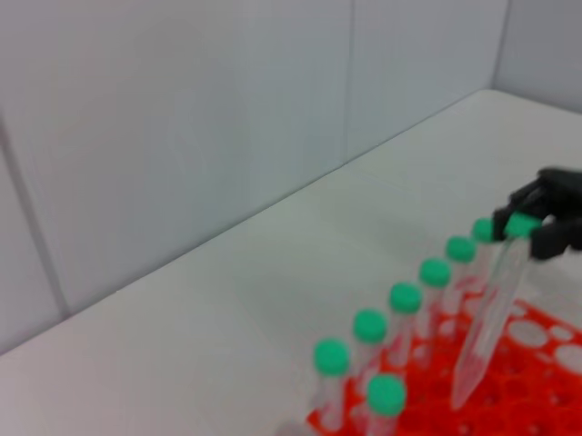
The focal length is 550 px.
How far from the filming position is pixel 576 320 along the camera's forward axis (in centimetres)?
50.3

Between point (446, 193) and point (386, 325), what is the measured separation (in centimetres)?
37.2

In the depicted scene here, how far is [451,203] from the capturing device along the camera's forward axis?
2.135ft

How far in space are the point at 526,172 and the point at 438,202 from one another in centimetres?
14.3

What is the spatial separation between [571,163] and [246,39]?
1.546 ft

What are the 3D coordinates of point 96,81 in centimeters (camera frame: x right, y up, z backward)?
(-14.3, 10.6, -42.5)

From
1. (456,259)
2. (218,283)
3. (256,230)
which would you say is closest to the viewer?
(456,259)

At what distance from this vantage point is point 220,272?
55.2 cm

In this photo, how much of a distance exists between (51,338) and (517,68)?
77.6 cm

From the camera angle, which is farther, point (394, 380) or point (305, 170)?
point (305, 170)

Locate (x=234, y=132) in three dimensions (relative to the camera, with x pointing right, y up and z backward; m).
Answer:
(-0.050, 0.088, -0.552)

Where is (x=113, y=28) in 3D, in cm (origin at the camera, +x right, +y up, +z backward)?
(-12.7, 14.3, -41.5)

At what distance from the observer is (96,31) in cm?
40.7

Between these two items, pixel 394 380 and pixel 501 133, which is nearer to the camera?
pixel 394 380

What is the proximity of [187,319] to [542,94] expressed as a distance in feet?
2.236

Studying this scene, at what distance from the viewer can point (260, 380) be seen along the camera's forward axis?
447mm

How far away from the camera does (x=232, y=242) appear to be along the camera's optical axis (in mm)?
592

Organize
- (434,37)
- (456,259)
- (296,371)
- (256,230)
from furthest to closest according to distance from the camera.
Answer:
1. (434,37)
2. (256,230)
3. (296,371)
4. (456,259)

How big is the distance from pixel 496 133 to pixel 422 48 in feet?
0.558

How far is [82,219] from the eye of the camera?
1.549ft

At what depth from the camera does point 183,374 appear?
0.452 metres

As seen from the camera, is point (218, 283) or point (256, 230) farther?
point (256, 230)

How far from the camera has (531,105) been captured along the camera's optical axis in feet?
2.852
